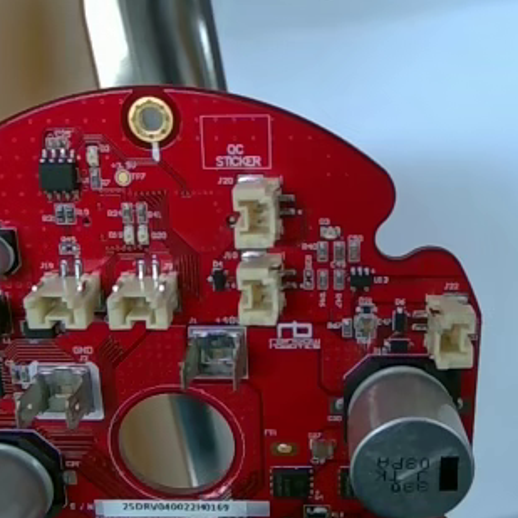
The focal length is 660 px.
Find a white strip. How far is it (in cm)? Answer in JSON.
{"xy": [183, 507], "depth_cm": 10.9}
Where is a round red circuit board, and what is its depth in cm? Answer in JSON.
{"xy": [202, 289], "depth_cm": 10.0}
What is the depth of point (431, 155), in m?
0.206
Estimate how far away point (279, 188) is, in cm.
9.5
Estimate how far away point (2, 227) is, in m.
0.097
